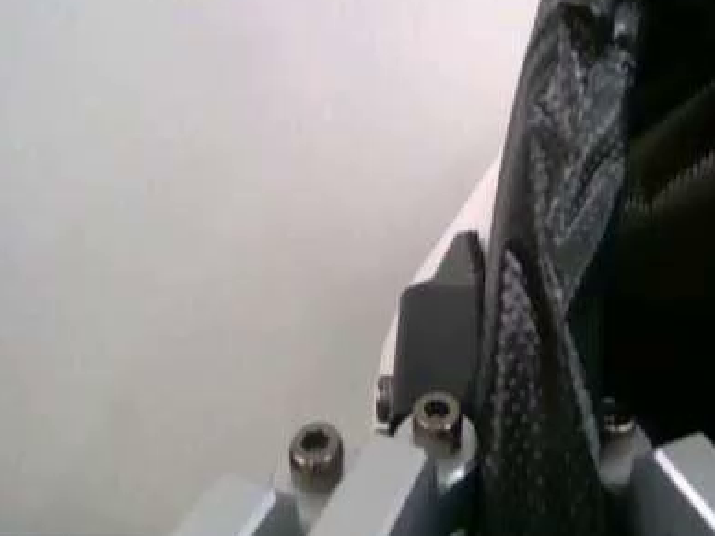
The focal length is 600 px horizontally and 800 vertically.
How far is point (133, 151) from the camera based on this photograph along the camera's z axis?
1.296 ft

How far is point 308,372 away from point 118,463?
16.3 centimetres

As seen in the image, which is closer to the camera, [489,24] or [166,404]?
[489,24]

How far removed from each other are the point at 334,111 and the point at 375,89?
0.027 meters

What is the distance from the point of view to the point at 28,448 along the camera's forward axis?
486mm

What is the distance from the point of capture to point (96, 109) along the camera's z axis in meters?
0.387

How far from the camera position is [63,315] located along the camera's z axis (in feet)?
1.449

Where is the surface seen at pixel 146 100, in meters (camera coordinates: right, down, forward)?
(-0.125, -0.076, 0.383)

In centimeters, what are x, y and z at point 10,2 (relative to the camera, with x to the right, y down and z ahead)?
(-19.5, -11.3, 36.8)

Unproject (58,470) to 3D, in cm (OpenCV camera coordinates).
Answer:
(-22.7, 11.7, 49.2)

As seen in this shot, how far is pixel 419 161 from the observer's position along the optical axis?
383 mm

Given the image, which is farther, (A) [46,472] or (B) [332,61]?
(A) [46,472]

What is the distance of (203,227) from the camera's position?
0.410 metres

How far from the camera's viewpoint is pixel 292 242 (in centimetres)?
41.0

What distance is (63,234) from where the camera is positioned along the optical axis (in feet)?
1.374

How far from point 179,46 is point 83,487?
11.07 inches

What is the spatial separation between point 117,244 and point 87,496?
0.577 feet

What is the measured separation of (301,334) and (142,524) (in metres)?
0.193

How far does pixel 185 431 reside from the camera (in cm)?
47.1

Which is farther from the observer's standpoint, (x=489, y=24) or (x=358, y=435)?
(x=358, y=435)

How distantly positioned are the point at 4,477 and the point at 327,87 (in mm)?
348
